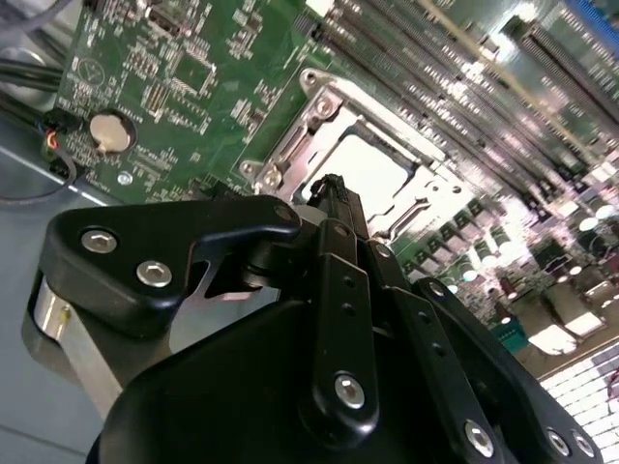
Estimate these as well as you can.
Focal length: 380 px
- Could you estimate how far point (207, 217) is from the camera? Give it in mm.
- ~98 mm
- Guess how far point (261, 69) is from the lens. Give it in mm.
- ~174 mm
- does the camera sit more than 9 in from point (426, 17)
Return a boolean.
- false
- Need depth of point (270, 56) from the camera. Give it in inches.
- ~6.7 in
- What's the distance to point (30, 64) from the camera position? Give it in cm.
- ~19.1 cm
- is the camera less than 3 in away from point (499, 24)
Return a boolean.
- false
